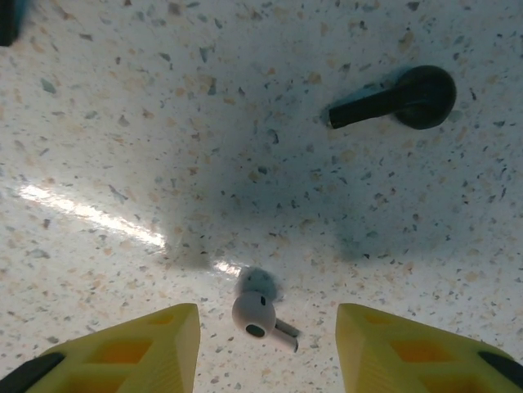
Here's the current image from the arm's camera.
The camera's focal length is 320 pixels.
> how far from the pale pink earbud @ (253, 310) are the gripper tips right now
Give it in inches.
0.4
